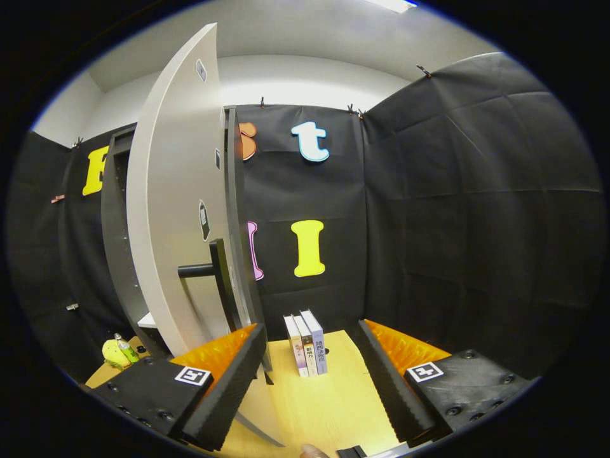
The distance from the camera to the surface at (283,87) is 40 inches.
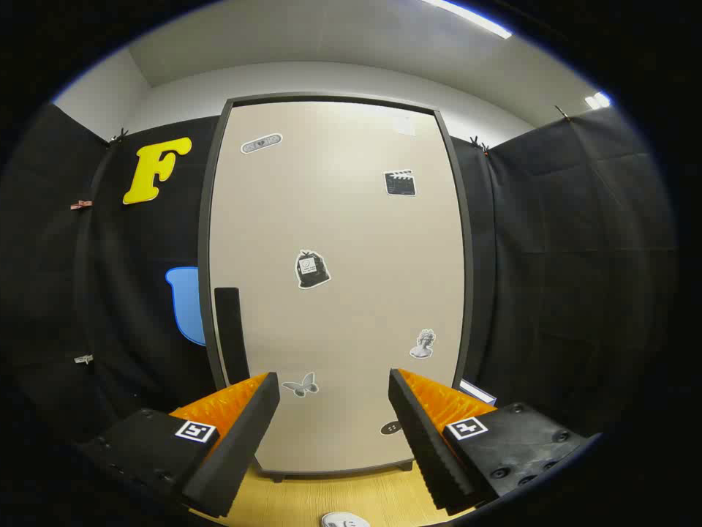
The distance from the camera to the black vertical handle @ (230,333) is 10 inches.
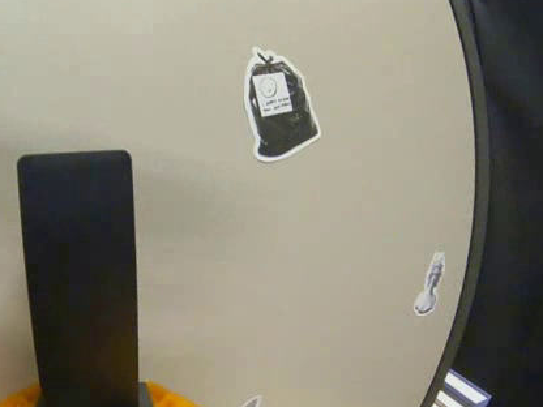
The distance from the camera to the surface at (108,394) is 4 inches.
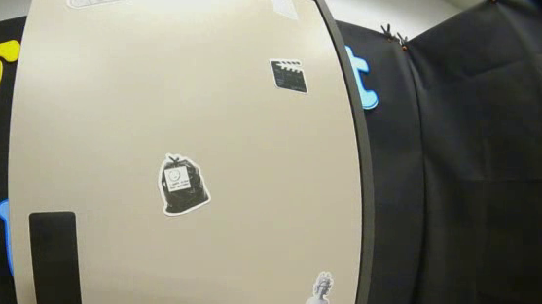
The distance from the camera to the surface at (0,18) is 30 inches.
